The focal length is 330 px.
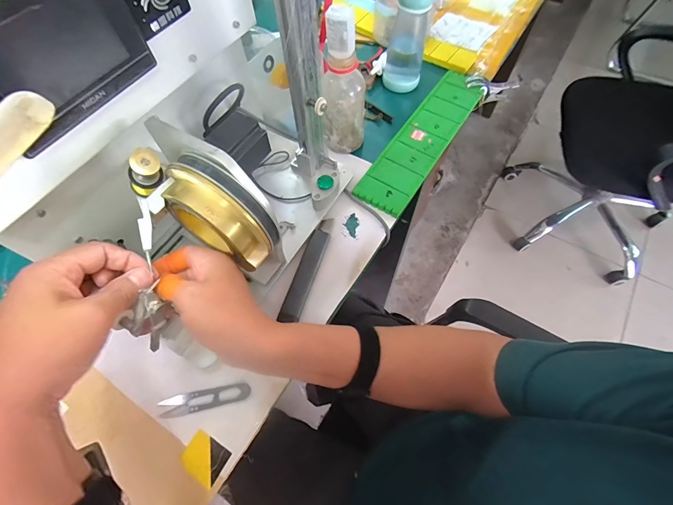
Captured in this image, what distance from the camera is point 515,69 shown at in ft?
4.988

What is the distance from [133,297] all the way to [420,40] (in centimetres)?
58.3

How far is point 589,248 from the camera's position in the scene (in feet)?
4.096

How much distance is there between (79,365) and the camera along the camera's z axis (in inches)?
9.30

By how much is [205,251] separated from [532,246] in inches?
50.34

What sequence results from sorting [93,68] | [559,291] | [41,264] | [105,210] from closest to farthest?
[41,264]
[93,68]
[105,210]
[559,291]

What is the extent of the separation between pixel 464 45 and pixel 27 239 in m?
0.806

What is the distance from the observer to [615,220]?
1137mm

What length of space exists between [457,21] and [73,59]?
0.760 m

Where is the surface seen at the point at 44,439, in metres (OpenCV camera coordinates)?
(-0.187, 0.120, 0.212)

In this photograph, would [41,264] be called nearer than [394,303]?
Yes

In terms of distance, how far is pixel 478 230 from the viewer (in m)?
1.330

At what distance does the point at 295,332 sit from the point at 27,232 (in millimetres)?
275

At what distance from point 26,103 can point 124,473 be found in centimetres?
37.6

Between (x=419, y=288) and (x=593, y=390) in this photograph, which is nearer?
(x=593, y=390)

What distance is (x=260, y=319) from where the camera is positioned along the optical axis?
0.951 ft

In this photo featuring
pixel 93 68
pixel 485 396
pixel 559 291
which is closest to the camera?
pixel 93 68

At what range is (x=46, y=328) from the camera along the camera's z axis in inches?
8.70

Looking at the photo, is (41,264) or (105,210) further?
(105,210)

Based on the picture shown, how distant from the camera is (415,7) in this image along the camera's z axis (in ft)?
1.726

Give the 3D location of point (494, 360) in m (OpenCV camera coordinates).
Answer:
(0.162, 0.111, 0.339)

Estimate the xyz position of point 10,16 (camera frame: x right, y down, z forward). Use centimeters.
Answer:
(-20.9, -15.1, 21.2)

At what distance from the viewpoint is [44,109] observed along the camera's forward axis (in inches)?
6.40
